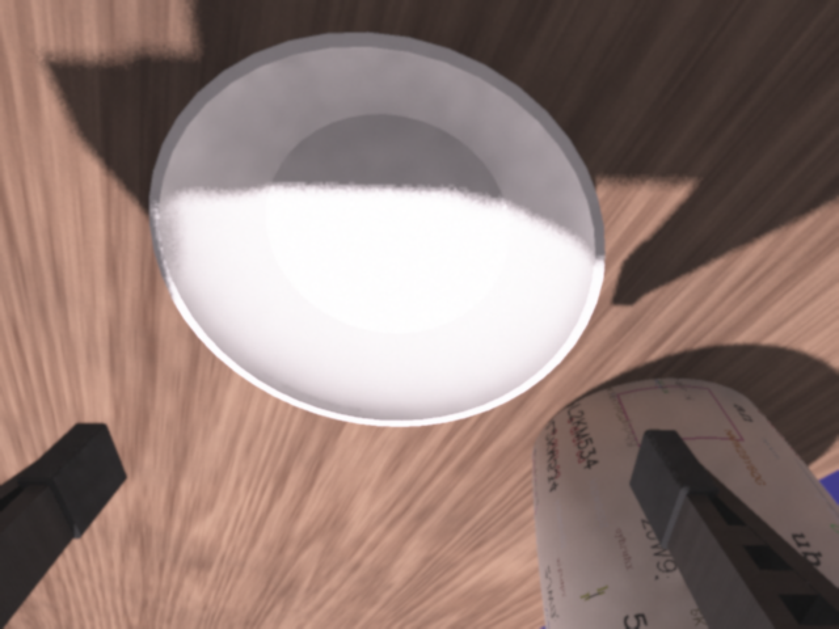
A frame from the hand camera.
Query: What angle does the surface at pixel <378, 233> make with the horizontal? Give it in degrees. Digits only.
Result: 0
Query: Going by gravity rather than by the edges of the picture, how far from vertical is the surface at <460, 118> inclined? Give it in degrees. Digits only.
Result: 47
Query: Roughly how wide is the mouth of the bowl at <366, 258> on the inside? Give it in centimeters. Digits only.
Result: 8.9
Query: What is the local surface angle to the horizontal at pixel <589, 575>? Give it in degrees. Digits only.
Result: 89
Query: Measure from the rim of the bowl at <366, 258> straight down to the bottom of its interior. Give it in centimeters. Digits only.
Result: 2.0
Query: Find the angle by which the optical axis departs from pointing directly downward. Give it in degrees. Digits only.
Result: 39
